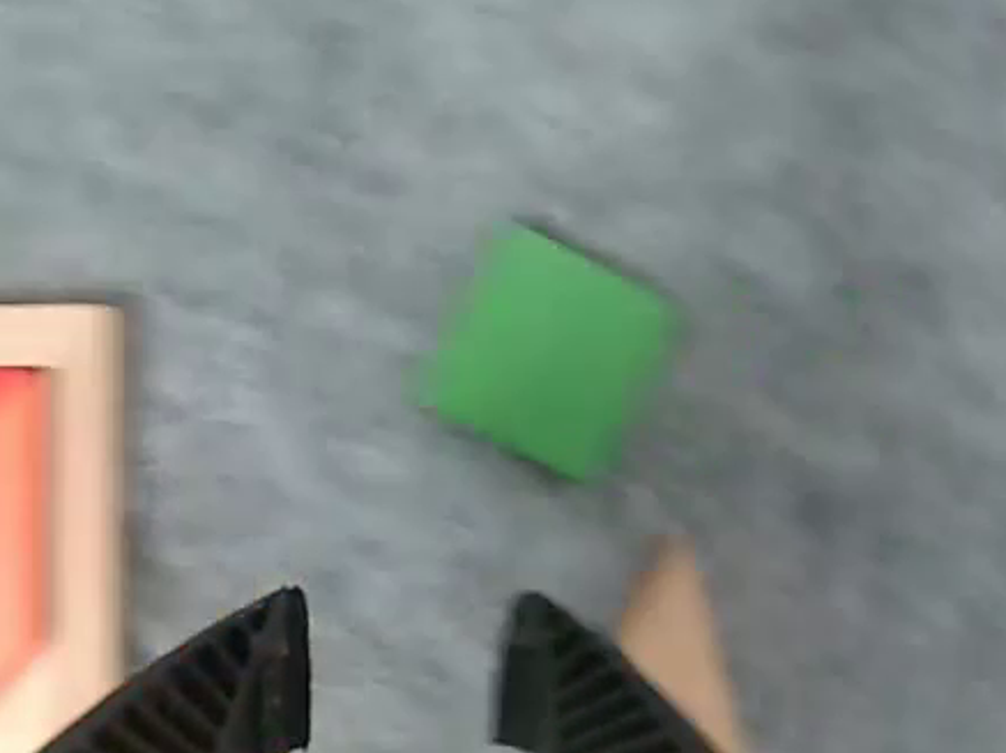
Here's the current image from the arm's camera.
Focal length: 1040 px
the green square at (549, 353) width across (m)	0.038
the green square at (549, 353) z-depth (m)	0.187
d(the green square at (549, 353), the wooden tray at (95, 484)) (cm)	8.3
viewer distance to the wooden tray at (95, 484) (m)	0.180
